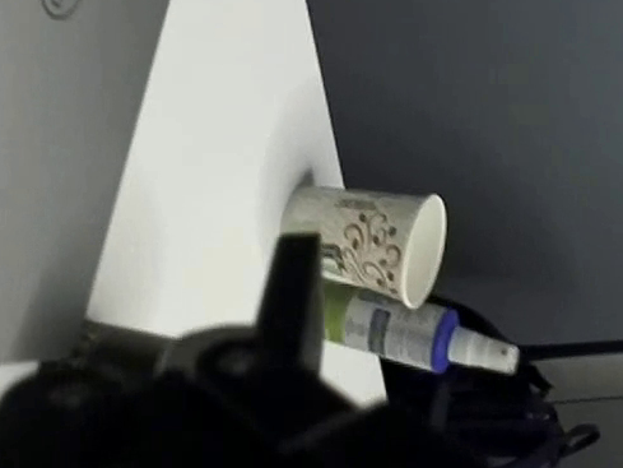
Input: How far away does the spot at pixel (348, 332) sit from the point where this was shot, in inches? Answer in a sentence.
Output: The range from the camera to the spot at pixel (348, 332) is 30.9 inches.
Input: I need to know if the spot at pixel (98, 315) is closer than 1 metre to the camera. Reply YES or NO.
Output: YES.
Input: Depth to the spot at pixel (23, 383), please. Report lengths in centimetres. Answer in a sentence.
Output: From the viewpoint of this photo, the spot at pixel (23, 383) is 11.4 centimetres away.
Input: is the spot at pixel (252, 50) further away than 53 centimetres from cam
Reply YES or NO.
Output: YES.
